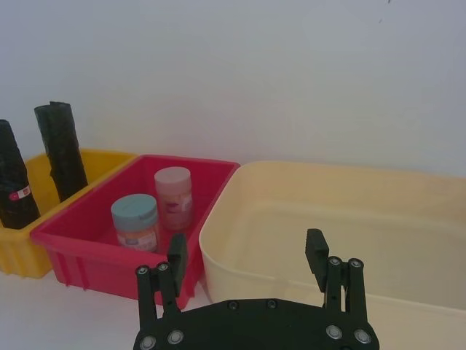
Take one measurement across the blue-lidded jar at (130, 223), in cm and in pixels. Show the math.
Real size ≈ 4.6 cm
Edge pixels: (113, 224), (156, 222)
Size in pixels = sqrt((156 - 113)^2 + (224 - 222)^2) = 43 px
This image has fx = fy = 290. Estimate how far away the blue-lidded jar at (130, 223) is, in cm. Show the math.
Depth = focal length * real size / size in pixels = 290 * 4.6 / 43 = 31.0 cm
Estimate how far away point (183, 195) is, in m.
0.394
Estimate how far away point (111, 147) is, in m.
0.599
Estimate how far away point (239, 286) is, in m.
0.240
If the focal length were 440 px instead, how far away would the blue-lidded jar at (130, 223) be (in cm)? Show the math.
Depth = focal length * real size / size in pixels = 440 * 4.6 / 43 = 47.1 cm
